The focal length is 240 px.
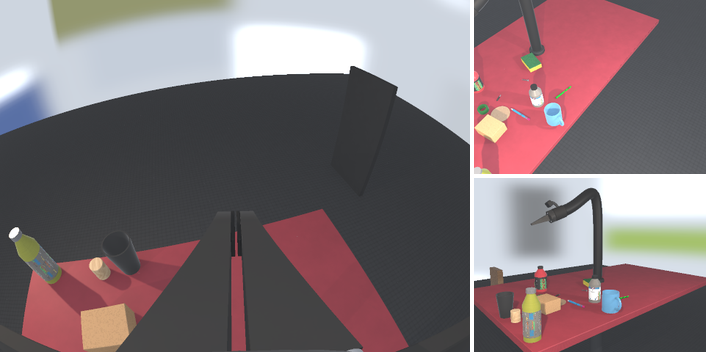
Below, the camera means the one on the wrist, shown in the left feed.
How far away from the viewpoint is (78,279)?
44.5 centimetres

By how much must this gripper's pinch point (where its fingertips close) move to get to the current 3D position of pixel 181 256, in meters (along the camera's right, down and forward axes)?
(-0.121, 0.159, 0.383)

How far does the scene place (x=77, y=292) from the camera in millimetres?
420

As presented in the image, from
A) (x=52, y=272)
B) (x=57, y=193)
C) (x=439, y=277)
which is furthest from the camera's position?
(x=57, y=193)

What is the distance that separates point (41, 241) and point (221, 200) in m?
1.598

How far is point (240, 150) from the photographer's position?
244.4 centimetres

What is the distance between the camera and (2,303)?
1.027 m

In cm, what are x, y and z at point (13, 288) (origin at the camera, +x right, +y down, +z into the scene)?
(-169.6, 86.1, 115.3)

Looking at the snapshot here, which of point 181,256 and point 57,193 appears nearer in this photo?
point 181,256

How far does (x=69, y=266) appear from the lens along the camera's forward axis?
1.549 ft

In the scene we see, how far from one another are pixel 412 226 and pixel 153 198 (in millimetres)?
2157

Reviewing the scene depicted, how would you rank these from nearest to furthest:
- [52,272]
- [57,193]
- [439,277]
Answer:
[52,272], [439,277], [57,193]

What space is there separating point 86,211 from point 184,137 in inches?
53.33

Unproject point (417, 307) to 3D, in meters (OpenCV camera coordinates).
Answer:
(1.154, 0.834, 1.055)

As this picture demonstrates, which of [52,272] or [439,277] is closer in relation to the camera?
[52,272]

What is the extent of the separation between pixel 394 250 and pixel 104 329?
1.777 metres

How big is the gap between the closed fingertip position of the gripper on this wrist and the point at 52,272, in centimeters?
55.7

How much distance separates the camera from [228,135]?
267.2 cm

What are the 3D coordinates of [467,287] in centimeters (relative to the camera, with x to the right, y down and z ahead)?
(172.3, 82.2, 104.3)

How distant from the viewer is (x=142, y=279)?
0.461m

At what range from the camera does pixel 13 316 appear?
983mm

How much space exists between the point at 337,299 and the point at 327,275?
6.2 cm

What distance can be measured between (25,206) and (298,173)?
9.195 feet

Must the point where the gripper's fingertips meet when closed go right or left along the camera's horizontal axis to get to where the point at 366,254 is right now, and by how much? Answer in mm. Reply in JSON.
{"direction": "right", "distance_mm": 905}

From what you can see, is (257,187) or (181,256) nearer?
(181,256)

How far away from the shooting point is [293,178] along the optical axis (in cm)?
208.0
